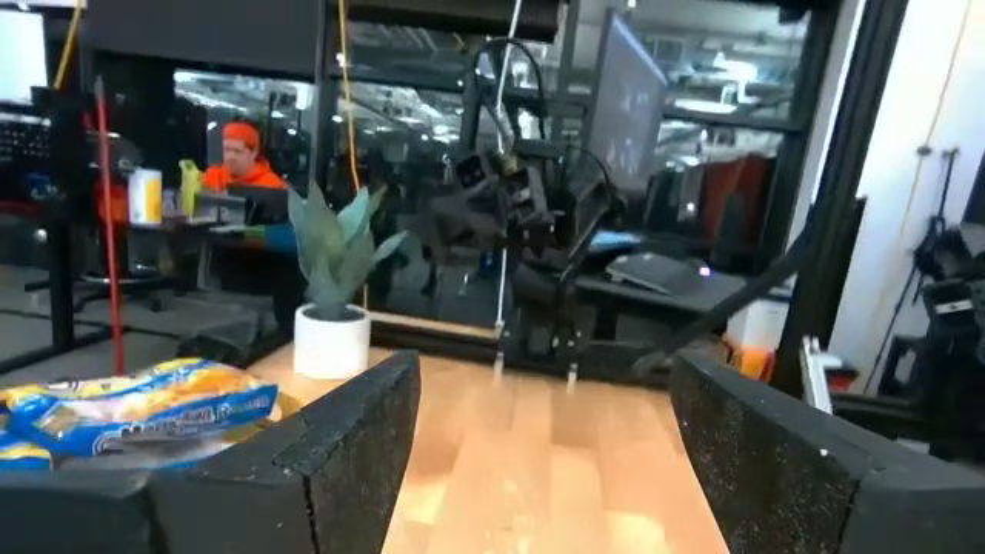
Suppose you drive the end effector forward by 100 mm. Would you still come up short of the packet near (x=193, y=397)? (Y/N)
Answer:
Y
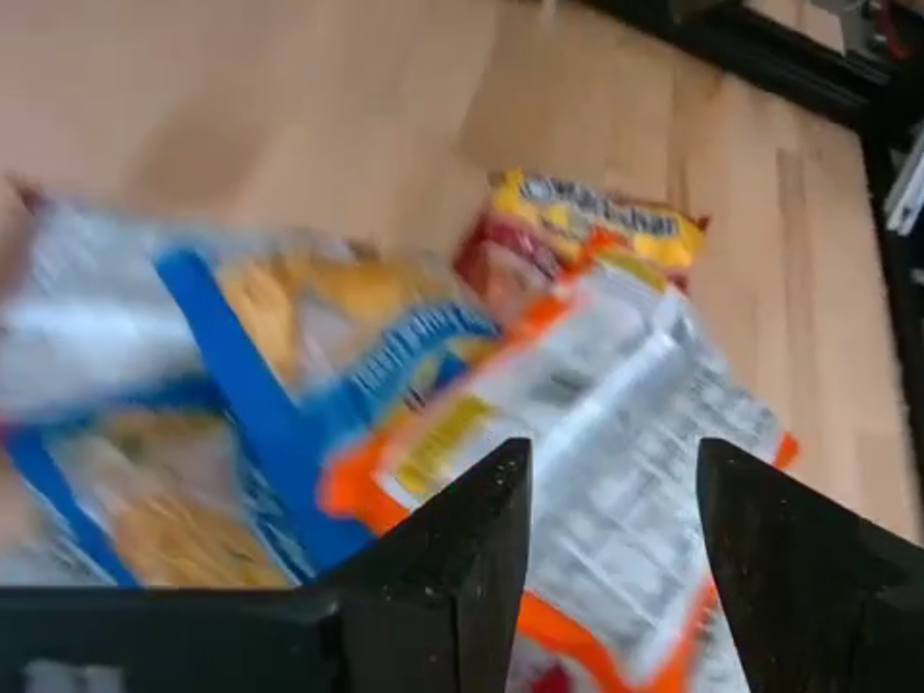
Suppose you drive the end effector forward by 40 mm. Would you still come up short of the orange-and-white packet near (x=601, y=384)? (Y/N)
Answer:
Y
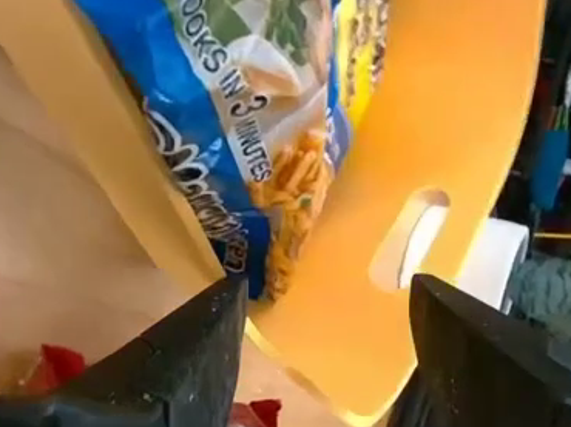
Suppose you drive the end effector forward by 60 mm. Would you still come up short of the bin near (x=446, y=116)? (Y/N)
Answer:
Y
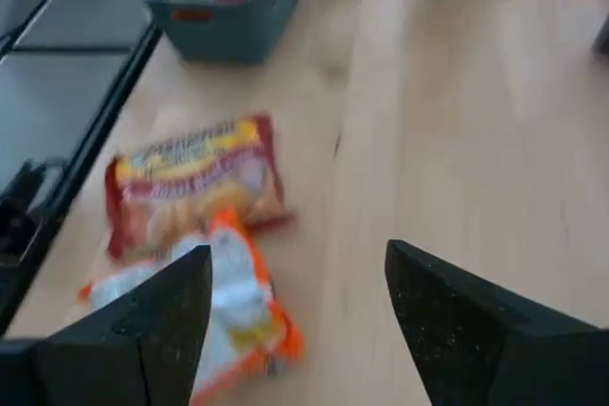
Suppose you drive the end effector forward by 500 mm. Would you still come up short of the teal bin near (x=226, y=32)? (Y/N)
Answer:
N
